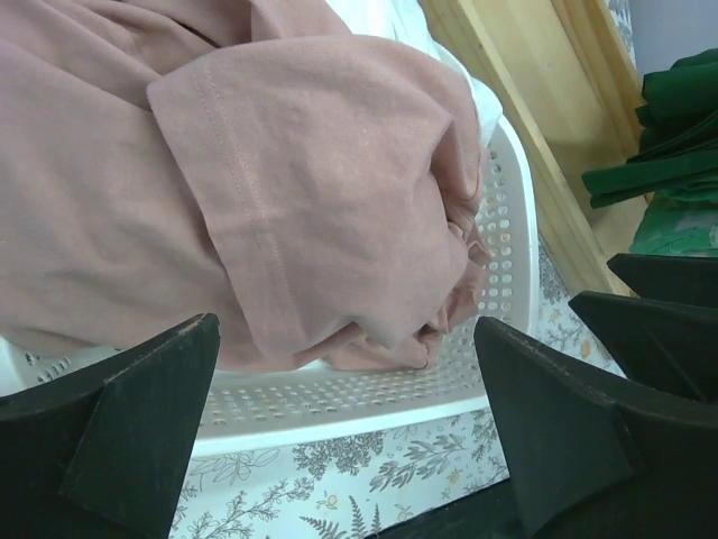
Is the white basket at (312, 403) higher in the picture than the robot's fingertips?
no
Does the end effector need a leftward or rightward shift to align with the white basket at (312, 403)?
left
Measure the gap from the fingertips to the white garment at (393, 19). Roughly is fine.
about 183 mm
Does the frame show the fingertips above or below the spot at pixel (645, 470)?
above
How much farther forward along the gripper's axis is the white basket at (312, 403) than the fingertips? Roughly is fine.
about 37 mm
